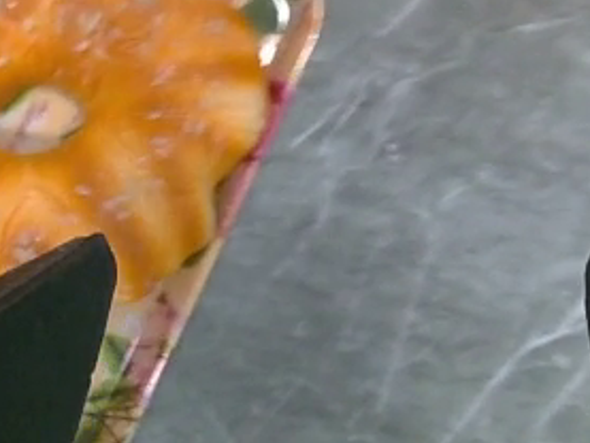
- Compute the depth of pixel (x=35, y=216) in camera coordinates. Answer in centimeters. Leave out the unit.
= 26.1
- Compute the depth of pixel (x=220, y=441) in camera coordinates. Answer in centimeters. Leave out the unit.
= 33.1
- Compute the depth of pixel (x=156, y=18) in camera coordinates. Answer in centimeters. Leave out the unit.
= 26.3
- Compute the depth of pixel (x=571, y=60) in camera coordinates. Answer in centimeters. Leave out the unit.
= 33.6
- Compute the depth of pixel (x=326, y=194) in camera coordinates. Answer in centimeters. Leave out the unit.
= 32.5
